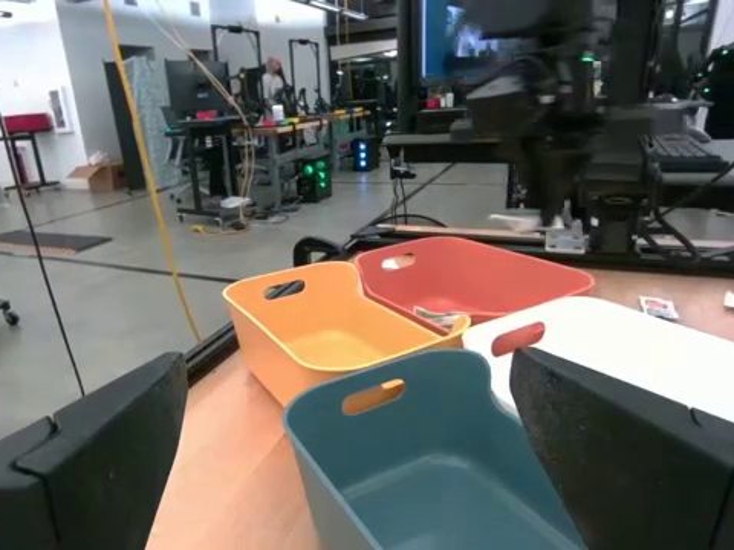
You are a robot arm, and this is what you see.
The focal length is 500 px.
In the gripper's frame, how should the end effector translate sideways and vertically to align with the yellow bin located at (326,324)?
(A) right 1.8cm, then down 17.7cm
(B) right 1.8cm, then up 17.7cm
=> (A)
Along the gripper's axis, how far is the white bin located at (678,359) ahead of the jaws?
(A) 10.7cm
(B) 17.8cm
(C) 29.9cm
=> (B)
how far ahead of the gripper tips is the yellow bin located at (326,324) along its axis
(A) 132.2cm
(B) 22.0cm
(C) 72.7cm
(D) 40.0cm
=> (D)
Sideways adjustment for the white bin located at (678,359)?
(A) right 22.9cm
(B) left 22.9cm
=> (A)
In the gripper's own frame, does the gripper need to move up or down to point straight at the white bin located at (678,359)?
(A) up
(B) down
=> (B)
